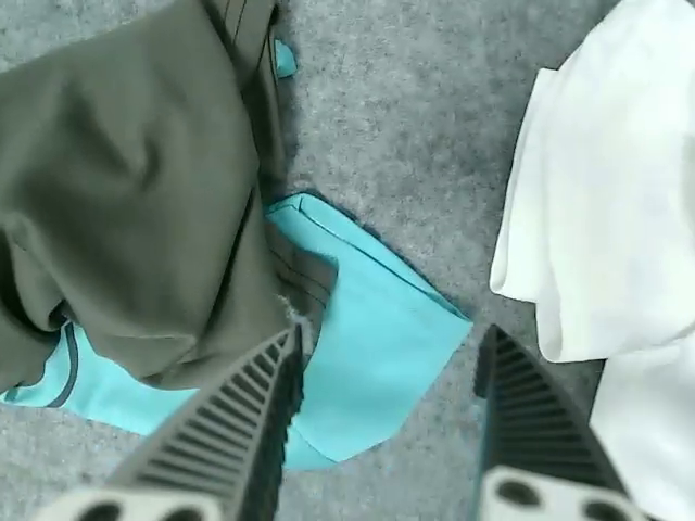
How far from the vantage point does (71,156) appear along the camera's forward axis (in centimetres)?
17.7

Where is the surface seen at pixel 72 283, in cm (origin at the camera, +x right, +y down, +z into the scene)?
(-9.5, 0.8, 17.0)

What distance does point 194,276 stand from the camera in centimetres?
19.2

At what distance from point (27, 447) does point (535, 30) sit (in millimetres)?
326

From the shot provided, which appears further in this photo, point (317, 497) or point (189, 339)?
point (317, 497)

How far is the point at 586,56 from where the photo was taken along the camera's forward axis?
7.88 inches

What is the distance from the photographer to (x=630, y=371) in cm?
24.2

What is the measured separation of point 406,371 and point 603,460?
161mm

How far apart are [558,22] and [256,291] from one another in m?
0.181

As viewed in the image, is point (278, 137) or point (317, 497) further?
point (317, 497)

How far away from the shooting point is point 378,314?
239 millimetres

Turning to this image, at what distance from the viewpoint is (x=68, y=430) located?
0.256m

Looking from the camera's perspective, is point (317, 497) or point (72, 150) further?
point (317, 497)

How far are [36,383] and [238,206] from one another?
0.456ft

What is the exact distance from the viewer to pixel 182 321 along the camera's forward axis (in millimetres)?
190

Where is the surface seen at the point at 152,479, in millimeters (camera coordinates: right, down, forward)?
(-31, 34, 78)

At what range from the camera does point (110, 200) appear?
0.181 meters
